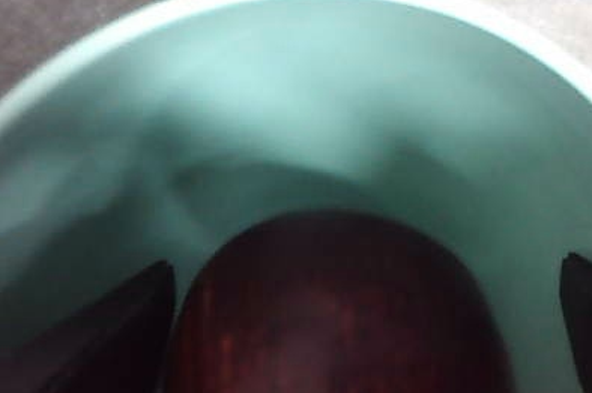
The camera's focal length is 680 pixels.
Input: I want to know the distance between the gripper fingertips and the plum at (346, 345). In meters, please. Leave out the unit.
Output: 0.031
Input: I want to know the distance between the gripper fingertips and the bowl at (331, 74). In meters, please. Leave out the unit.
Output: 0.040
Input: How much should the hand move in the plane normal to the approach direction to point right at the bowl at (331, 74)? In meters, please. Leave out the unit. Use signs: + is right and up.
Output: [-0.009, 0.032]
